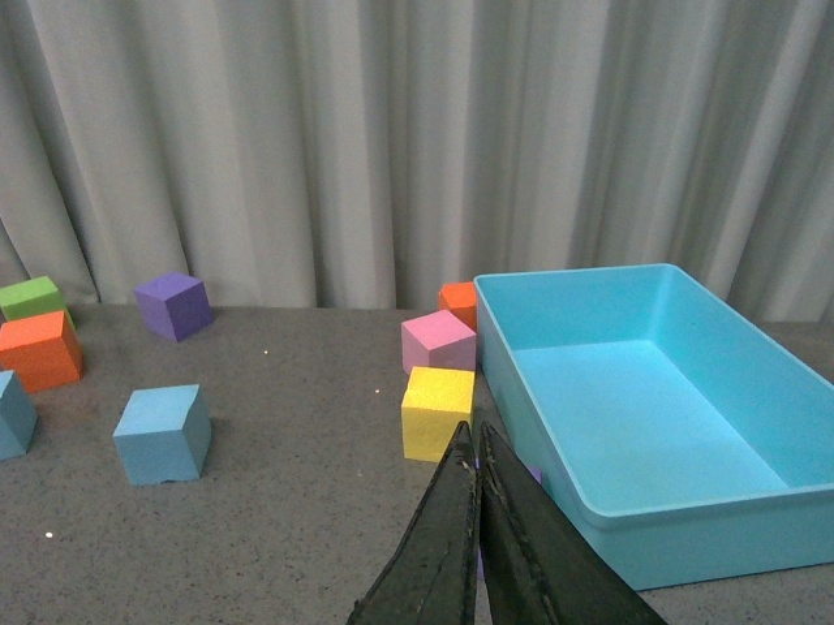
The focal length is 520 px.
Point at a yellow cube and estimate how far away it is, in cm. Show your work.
Pixel: (438, 393)
Endpoints: (432, 461), (440, 369)
Size in the image = √((440 − 432)² + (461 − 369)²) = 92 px
Real size ≈ 8.4 cm
Distance from the camera = focal length × real size ÷ size in the image = 520 × 8.4 ÷ 92 = 47.5 cm
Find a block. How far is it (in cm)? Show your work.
Pixel: (163, 430)
Endpoints: (113, 440), (209, 430)
Size in the image = √((209 − 113)² + (440 − 430)²) = 97 px
Real size ≈ 8.0 cm
Distance from the camera = focal length × real size ÷ size in the image = 520 × 8.0 ÷ 97 = 42.9 cm
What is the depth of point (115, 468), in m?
0.470
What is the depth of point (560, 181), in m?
0.634
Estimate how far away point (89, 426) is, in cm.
51.8
